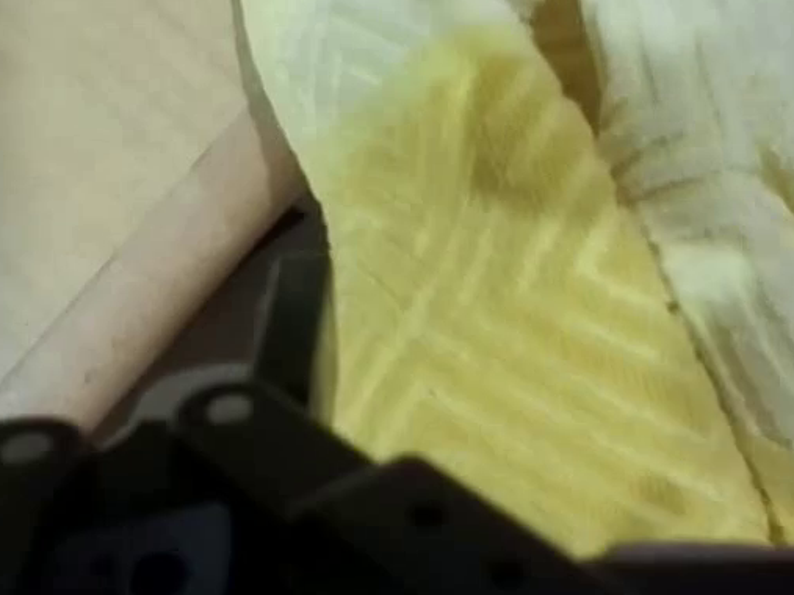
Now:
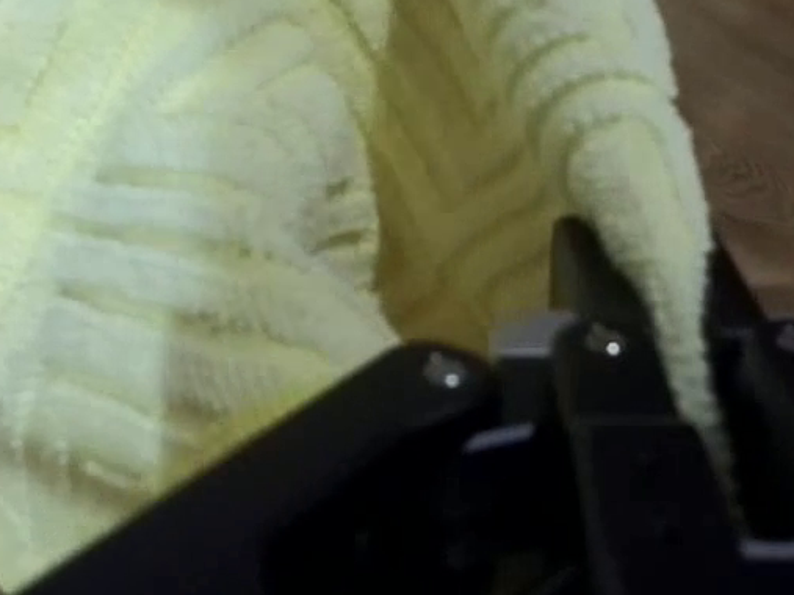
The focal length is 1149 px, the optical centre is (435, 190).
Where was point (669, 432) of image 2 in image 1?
on the gripper
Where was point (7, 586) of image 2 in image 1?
[288, 177]
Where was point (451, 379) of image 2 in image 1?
on the gripper
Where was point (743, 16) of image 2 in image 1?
out of view
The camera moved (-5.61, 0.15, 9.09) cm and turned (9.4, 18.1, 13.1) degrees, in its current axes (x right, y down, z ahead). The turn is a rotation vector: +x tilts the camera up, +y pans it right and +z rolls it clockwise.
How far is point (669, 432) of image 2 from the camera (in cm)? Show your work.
In image 1: it moves with the camera, so can't triangulate
Depth by eye: about 10.4 cm
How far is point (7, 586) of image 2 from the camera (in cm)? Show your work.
In image 1: (288, 177)
Lens distortion: small
Corrected for the turn = (288, 177) rotated by (-9.4, -18.1, -13.1) degrees = (-89, 458)
Disparity in y = 458 - 586 = -128 px
Pixels from centre = 458 - 190 = 268 px
Depth = (focal length * move down - pixels from centre * move ahead) / disparity = (1149 * 0.15 - 268 * 9.09) / (-128) = (172.35 - 2436.12) / (-128) = -2263.77 / (-128) = 17.7 cm
